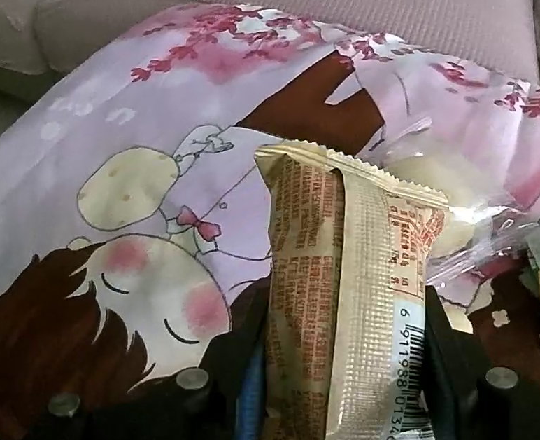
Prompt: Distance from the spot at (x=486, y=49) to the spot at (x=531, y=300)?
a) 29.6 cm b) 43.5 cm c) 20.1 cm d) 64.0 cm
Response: a

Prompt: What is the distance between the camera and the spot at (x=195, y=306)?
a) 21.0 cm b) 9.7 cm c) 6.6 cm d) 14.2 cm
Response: a

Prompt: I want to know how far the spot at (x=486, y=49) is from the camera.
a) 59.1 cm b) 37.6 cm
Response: b

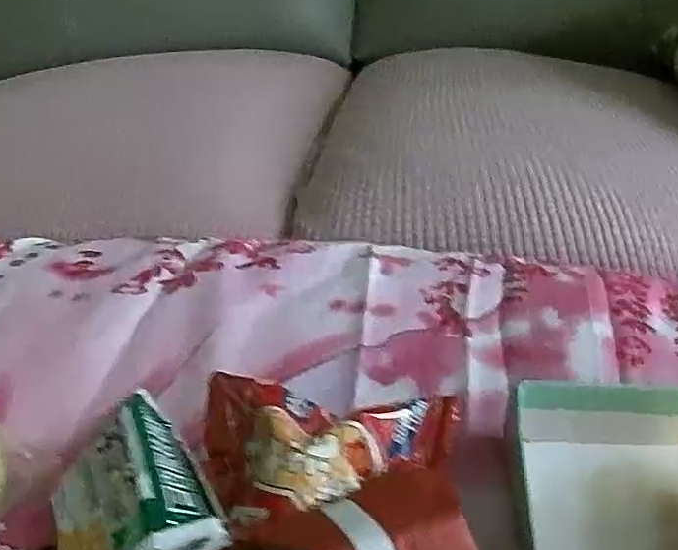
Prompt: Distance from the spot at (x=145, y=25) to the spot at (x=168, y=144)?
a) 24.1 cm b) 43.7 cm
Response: b

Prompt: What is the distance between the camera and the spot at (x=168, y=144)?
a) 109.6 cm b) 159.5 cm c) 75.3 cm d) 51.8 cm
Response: d

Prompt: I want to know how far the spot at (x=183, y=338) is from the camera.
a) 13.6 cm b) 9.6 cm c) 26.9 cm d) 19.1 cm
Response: c

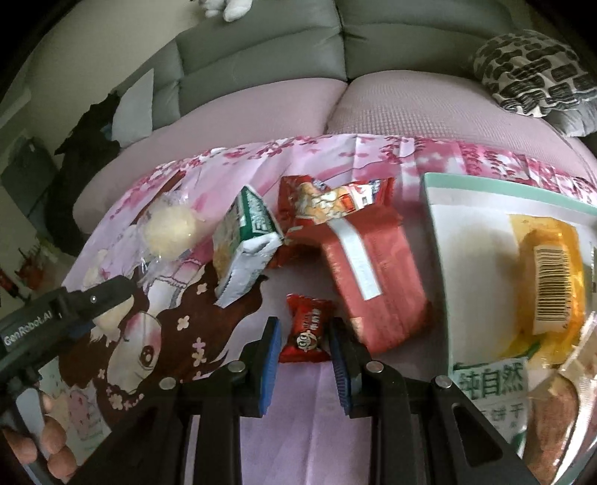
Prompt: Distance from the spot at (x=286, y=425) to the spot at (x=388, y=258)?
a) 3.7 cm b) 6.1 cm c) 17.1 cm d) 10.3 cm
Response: d

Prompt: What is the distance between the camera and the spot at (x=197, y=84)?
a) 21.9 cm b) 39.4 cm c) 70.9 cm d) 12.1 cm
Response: c

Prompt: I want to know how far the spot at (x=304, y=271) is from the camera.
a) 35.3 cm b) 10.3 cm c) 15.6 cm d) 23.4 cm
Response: c

